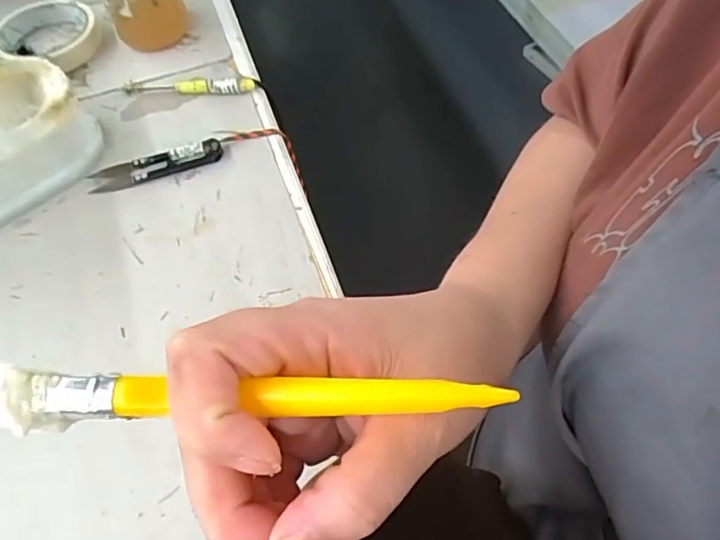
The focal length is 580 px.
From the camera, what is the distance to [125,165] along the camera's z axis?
451 millimetres

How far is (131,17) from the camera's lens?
19.92 inches

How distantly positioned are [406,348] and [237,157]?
314 millimetres

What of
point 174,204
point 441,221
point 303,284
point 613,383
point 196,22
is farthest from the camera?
point 441,221

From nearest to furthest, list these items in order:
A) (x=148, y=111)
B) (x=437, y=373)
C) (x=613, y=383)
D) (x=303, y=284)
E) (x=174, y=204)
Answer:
(x=437, y=373)
(x=613, y=383)
(x=303, y=284)
(x=174, y=204)
(x=148, y=111)

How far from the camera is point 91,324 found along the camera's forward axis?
1.251ft

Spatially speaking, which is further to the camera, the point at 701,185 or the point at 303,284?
the point at 303,284

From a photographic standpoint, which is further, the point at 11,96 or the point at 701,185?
the point at 11,96

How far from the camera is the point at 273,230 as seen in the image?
0.415 m

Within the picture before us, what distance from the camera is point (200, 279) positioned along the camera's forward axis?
0.397 meters

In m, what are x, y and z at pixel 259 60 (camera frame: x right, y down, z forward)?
(-0.318, -0.656, 1.862)

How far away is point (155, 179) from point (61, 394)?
30.9 centimetres

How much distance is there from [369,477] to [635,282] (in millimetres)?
119

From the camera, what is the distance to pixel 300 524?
155mm

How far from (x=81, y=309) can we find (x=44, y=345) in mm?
32

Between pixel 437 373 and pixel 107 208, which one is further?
pixel 107 208

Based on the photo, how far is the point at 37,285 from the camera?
1.316ft

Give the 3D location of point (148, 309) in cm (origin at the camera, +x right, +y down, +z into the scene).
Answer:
(-14.1, 2.7, 38.6)

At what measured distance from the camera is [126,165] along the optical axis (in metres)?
0.451

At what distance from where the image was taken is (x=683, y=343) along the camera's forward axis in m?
0.192

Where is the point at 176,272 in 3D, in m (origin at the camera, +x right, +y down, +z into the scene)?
(-0.126, 0.003, 0.399)

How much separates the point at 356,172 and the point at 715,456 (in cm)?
198.3

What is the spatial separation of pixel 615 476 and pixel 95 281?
13.45 inches
